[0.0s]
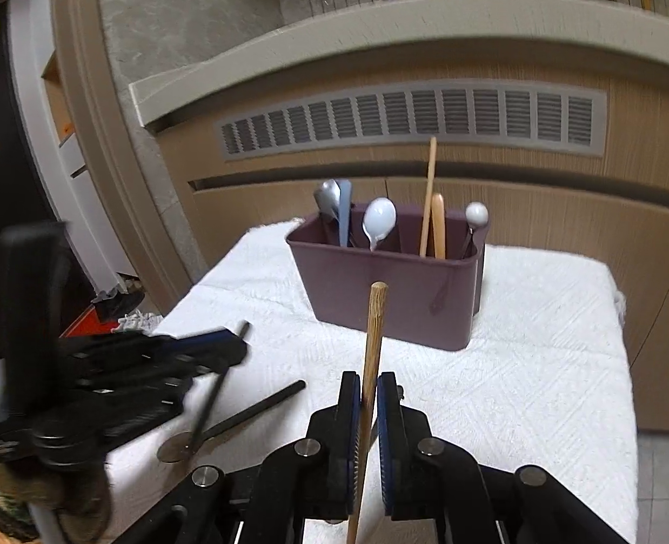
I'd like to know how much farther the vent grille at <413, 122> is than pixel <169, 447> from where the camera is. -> 107 millimetres.
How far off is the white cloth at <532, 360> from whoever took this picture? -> 259 millimetres.
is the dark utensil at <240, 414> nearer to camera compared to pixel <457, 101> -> Yes.
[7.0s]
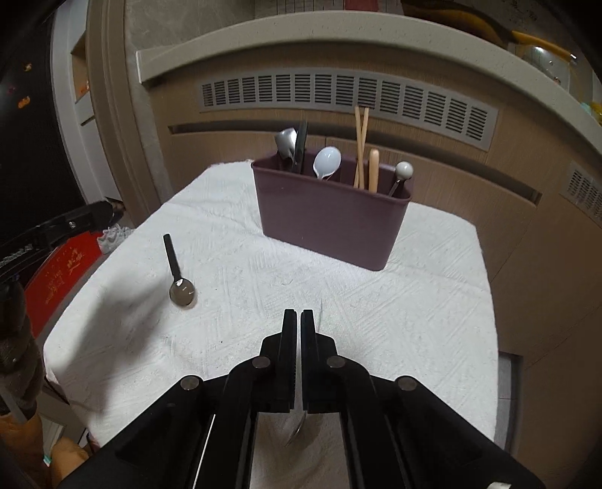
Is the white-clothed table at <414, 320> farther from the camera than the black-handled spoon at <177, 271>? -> No.
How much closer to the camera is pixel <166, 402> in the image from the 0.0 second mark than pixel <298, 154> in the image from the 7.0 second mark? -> 159 millimetres.
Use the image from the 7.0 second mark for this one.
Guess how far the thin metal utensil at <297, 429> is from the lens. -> 154 millimetres.
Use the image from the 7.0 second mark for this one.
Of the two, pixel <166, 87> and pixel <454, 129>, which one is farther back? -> Pixel <166, 87>.
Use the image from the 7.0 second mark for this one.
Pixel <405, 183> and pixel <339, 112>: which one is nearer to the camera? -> Pixel <405, 183>.
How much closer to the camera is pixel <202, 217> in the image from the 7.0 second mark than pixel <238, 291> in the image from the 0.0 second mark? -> 99 millimetres.
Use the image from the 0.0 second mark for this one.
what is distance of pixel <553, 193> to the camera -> 334 millimetres.
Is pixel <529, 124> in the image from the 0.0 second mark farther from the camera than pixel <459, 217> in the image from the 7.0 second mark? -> No.
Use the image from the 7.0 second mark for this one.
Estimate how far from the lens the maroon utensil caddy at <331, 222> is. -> 256 millimetres.
